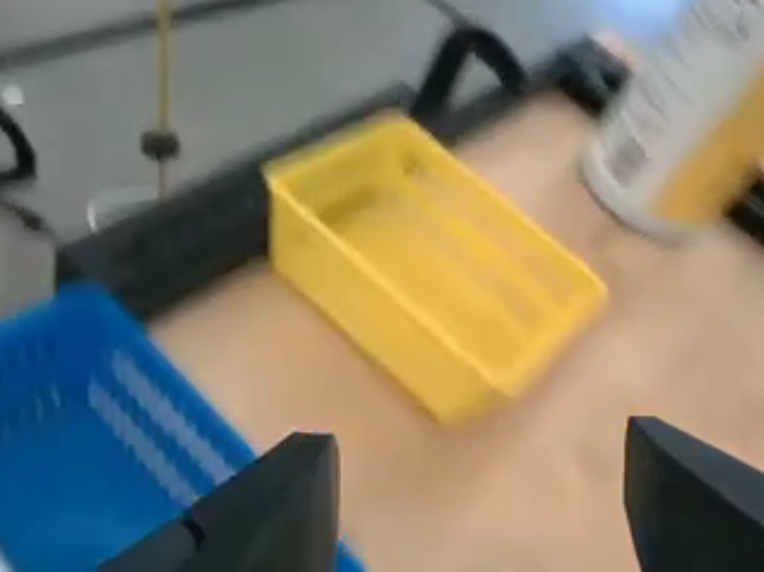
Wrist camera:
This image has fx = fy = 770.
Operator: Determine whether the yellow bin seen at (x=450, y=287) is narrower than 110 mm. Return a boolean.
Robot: false
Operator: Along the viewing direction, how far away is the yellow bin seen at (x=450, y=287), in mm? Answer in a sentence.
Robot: The range from the camera to the yellow bin seen at (x=450, y=287) is 437 mm.
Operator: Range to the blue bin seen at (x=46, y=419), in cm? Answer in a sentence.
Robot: Measured from the camera, the blue bin seen at (x=46, y=419) is 30 cm away.
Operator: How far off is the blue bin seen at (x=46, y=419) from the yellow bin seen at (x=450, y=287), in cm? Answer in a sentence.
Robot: A string stretched from the yellow bin seen at (x=450, y=287) to the blue bin seen at (x=46, y=419) would measure 22 cm.
